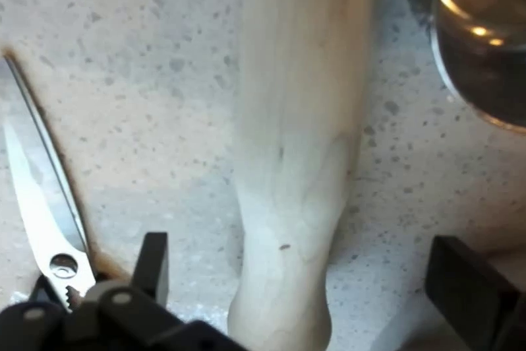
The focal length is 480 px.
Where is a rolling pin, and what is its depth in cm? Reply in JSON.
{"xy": [308, 100], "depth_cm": 12.2}
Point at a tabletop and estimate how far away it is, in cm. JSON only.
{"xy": [149, 113], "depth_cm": 16.7}
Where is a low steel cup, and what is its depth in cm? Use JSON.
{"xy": [525, 87], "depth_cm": 13.3}
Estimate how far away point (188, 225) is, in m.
0.200
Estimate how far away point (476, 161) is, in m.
0.179
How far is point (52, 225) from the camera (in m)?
0.195
